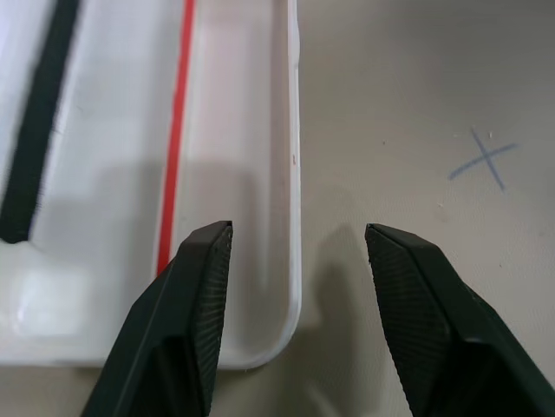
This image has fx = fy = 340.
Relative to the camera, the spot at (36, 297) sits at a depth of 10.4 centimetres.
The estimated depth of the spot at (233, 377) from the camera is 9.6 centimetres.
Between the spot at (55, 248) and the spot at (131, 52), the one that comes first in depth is the spot at (55, 248).
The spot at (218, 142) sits 12.3 centimetres from the camera.
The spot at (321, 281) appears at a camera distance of 10.7 centimetres.
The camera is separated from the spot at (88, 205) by 11.4 centimetres.
